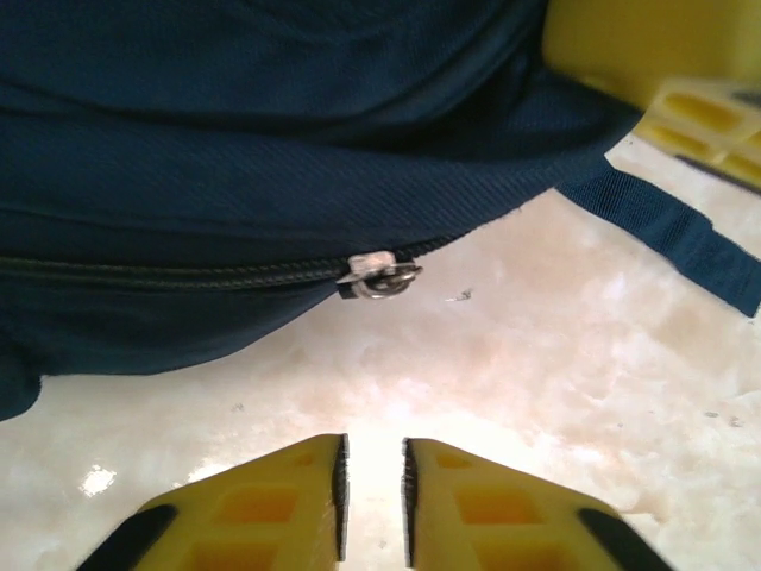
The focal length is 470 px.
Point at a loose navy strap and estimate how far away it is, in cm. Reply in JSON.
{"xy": [678, 238], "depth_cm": 19.8}
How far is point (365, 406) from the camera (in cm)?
16.6
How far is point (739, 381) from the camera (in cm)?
21.1
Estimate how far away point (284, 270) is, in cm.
9.5
